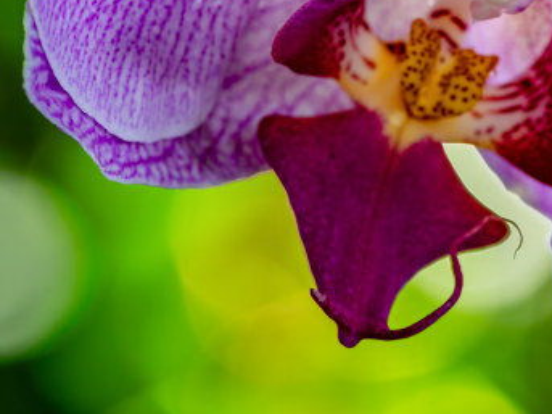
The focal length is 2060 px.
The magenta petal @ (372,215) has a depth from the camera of 195 millimeters.
